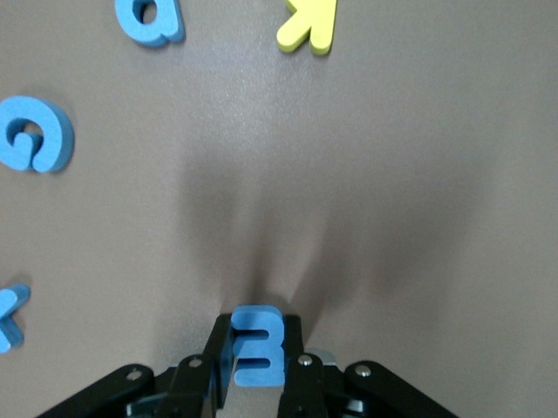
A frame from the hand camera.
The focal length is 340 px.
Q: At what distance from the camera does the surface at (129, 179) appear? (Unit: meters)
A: ~0.147m
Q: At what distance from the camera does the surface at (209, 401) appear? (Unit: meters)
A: ~0.106m
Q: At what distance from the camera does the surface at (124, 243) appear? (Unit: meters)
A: ~0.151m
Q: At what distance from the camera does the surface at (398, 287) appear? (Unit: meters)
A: ~0.150m
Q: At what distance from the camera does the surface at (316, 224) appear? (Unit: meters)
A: ~0.147m
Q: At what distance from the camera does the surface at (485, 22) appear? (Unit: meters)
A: ~0.134m
